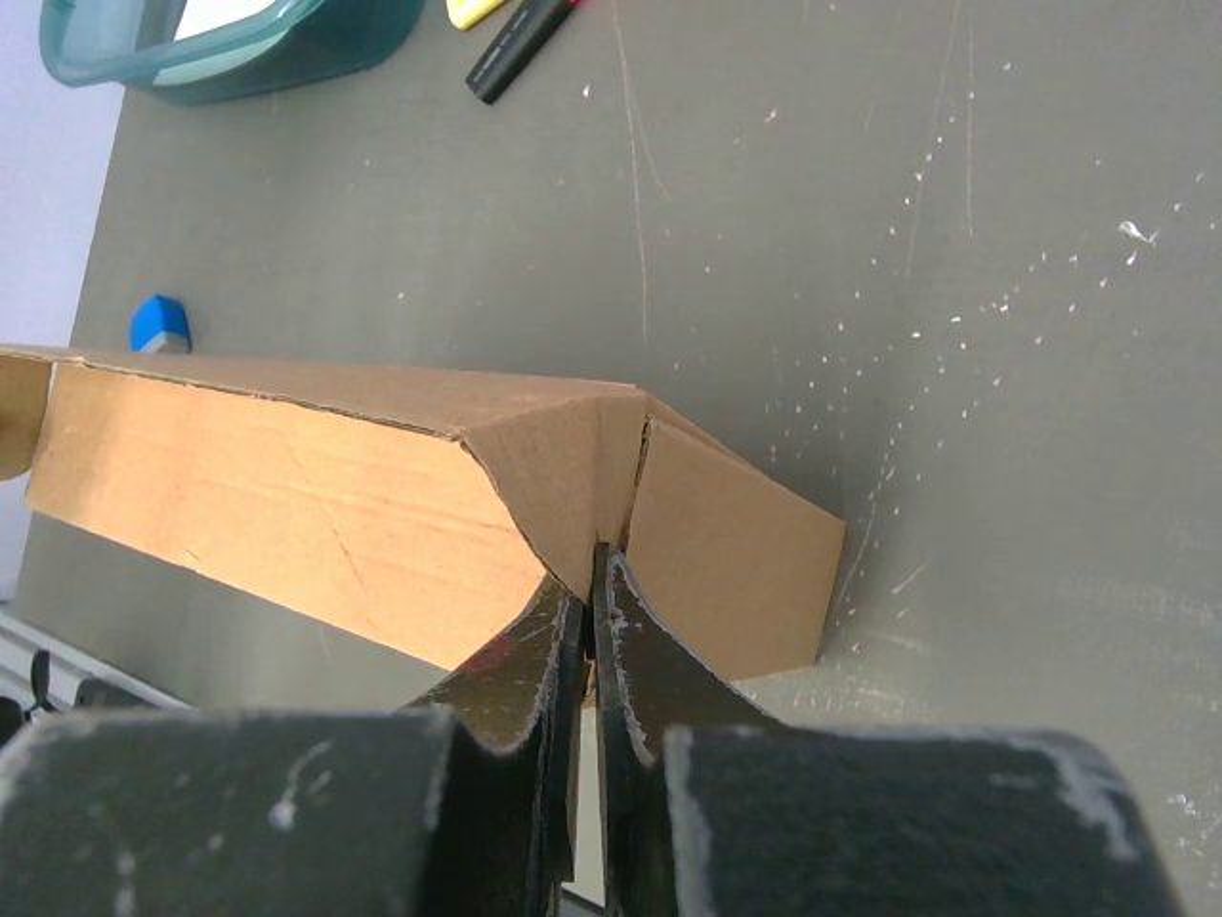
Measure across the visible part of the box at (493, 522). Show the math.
Physical size ~ 31.0 cm
Edge pixels: (28, 493), (841, 544)
Size in the image = sqrt((841 - 28)**2 + (544 - 493)**2) = 815 px
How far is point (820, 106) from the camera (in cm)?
33.7
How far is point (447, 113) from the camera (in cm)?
45.8
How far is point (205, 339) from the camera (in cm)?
55.5
